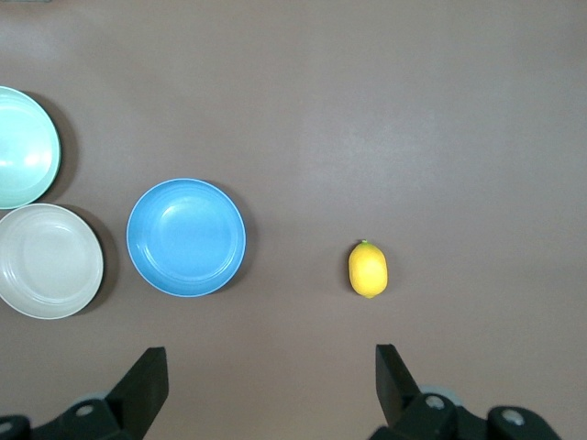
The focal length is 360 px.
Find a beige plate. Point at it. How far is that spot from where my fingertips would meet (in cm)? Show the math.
Where the fingertips would meet: pixel (272, 350), depth ≈ 16.4 cm
Beige plate: pixel (48, 260), depth ≈ 60.3 cm
Ahead = object depth - fingertip depth = 60.3 - 16.4 = 43.9 cm
Right of the fingertips ≈ -41.4 cm
Down from the fingertips ≈ 0.8 cm
Straight-line distance = √(ahead² + right² + down²) = √(43.9² + (-41.4)² + 0.8²) = 60.3 cm
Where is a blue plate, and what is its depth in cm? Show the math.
Position in the image: (185, 237)
Edge pixels: (126, 237), (245, 237)
Size in pixels = 245 - 126 = 119 px
Actual size ≈ 19.5 cm
Distance from the camera = focal length × actual size / size in pixels = 360 × 19.5 / 119 = 59.0 cm
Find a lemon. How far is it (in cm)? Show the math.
Position in the image: (367, 269)
Edge pixels: (368, 241), (368, 298)
Size in pixels = 298 - 241 = 57 px
Actual size ≈ 8.9 cm
Distance from the camera = focal length × actual size / size in pixels = 360 × 8.9 / 57 = 56.2 cm
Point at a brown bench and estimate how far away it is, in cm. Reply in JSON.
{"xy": [413, 110], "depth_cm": 57.6}
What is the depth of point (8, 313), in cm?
62.9
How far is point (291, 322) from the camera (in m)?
0.615
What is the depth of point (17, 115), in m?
0.578
